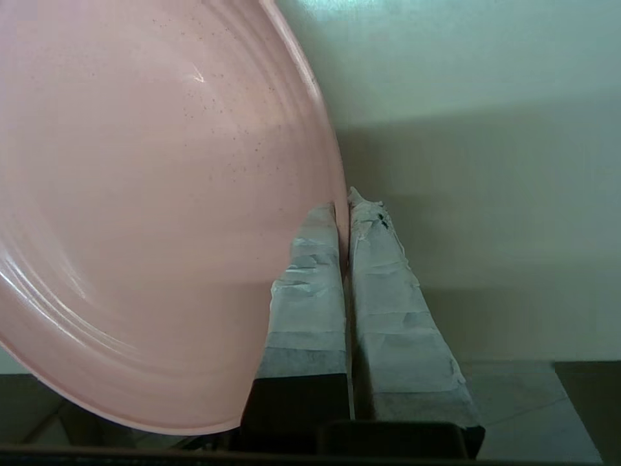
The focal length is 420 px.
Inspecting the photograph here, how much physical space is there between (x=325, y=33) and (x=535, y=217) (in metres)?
0.097

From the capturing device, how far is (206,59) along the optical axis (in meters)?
0.140

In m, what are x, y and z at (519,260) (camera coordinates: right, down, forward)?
(0.078, 0.010, 0.154)

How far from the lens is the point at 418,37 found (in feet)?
0.436

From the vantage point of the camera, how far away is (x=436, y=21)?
5.14 inches

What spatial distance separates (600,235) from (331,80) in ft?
0.358

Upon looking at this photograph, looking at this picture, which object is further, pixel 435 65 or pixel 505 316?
pixel 505 316

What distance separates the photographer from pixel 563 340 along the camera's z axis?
0.163m

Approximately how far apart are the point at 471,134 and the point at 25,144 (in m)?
0.176

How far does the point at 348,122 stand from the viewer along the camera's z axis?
145 mm

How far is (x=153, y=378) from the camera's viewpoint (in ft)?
0.621

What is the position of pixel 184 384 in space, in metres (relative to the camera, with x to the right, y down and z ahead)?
(-0.057, 0.068, 0.186)

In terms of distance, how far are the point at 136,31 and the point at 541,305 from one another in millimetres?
179

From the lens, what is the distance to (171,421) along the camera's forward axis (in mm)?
178

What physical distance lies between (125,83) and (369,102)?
89 mm

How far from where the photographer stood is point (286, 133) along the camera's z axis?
14.0 centimetres

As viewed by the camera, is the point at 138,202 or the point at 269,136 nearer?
the point at 269,136

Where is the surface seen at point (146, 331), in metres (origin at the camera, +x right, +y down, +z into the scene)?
(-0.076, 0.046, 0.191)

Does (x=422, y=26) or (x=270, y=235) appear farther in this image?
(x=270, y=235)

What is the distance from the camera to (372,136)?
5.77 inches

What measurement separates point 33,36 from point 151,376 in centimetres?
14.6
